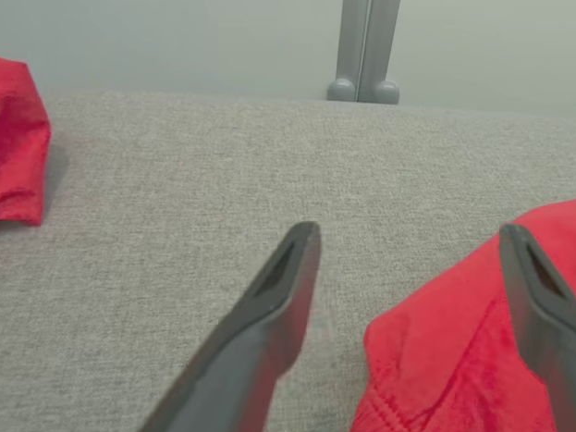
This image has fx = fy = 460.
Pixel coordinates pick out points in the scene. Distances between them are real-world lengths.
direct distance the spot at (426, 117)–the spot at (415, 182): 10.1 centimetres
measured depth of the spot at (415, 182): 26.2 centimetres
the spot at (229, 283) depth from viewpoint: 20.6 centimetres
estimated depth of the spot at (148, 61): 63.6 centimetres
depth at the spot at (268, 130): 30.6 centimetres
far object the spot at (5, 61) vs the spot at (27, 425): the spot at (5, 61)
